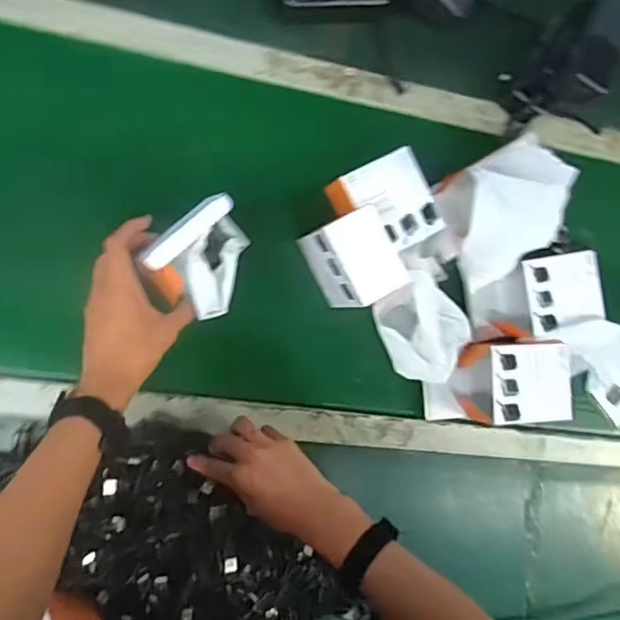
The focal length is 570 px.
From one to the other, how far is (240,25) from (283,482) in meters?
0.555

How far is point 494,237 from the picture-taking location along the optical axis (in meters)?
0.700

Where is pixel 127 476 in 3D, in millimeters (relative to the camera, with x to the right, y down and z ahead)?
(-199, 179, 620)

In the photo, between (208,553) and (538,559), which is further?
(538,559)

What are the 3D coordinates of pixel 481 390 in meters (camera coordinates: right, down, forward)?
(0.211, 0.099, 0.728)

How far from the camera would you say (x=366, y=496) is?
0.765 m

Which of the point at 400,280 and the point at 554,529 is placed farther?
the point at 554,529

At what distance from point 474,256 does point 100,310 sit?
0.455 m

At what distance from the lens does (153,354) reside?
0.523m

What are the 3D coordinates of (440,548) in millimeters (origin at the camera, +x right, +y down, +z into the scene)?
(169, 310, 773)

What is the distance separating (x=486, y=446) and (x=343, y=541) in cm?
29.4

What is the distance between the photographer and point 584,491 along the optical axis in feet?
2.613

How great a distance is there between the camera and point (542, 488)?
30.84 inches

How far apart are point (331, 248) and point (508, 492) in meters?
0.413

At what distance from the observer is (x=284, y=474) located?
57.2 centimetres

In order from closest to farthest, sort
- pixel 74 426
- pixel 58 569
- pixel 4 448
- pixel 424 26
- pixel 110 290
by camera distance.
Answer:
pixel 58 569 < pixel 74 426 < pixel 110 290 < pixel 4 448 < pixel 424 26

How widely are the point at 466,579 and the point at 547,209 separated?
1.579 ft

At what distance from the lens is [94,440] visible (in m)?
0.463

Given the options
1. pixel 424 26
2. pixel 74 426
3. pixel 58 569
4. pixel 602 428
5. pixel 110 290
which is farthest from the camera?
pixel 602 428

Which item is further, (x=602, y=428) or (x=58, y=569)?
(x=602, y=428)

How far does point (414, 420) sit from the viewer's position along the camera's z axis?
2.420 feet

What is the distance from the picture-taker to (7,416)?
625mm

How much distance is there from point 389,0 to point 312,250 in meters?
0.336
